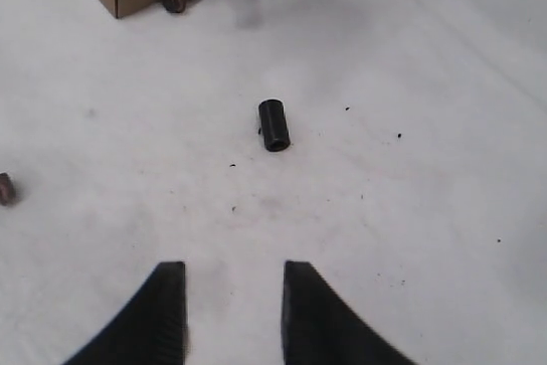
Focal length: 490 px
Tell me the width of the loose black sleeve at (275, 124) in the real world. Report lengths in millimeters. Approximately 18 mm.
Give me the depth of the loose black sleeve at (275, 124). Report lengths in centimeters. The camera is 34.0 cm from the loose black sleeve at (275, 124).
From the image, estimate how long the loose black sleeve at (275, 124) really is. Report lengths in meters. Around 0.037 m, longest side.
